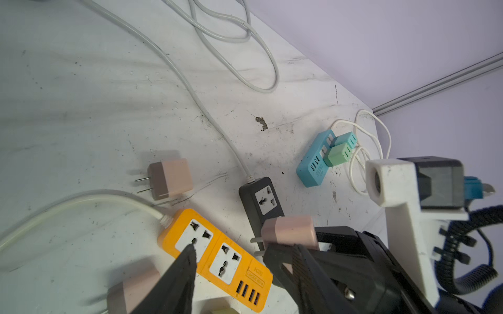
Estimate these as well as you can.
The correct sideways move for the gripper to avoid the orange strip at pixel (217,250) is to the right.
camera-frame move from the orange strip at pixel (217,250) to the black strip at pixel (261,201): 2.3 inches to the right, 1.6 inches up and 2.4 inches forward
